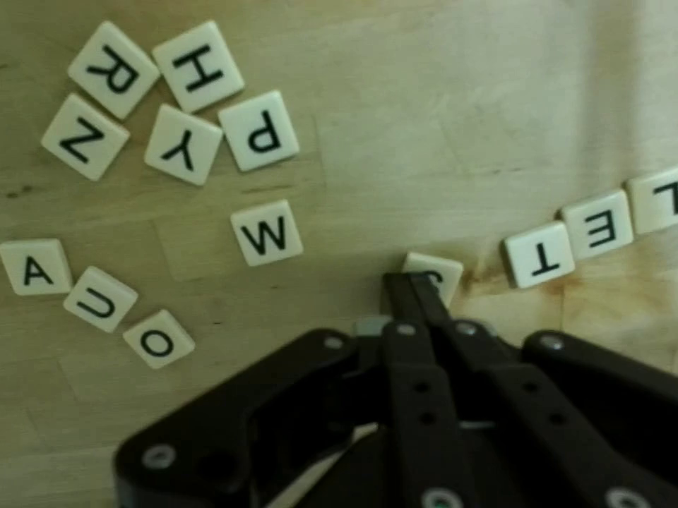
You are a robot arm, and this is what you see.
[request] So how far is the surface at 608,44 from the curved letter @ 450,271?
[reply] approx. 3.1 in
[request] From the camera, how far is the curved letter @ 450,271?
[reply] approx. 6.9 in
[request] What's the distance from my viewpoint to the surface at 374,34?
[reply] approx. 5.5 in
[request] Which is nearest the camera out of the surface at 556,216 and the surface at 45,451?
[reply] the surface at 556,216
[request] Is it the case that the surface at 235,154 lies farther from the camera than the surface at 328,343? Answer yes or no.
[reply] yes
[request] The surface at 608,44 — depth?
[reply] approx. 5.7 in
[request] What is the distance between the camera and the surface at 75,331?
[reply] approx. 7.0 in
